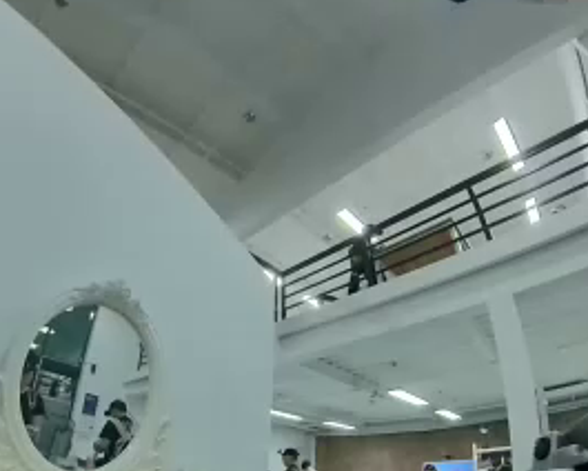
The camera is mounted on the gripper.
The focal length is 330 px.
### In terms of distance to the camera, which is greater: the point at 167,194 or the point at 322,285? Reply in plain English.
It's the point at 322,285.

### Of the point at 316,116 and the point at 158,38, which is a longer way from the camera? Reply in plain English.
the point at 316,116

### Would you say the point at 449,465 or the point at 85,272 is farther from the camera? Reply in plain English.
The point at 449,465, it's more distant.

